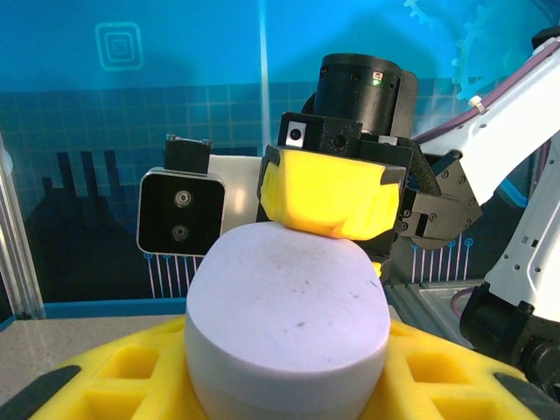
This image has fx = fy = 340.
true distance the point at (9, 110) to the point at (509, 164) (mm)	755
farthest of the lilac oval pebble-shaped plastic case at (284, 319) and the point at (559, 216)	point at (559, 216)
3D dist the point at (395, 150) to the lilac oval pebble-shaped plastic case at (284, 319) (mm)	117
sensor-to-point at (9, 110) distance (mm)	598
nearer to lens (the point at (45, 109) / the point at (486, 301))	point at (486, 301)
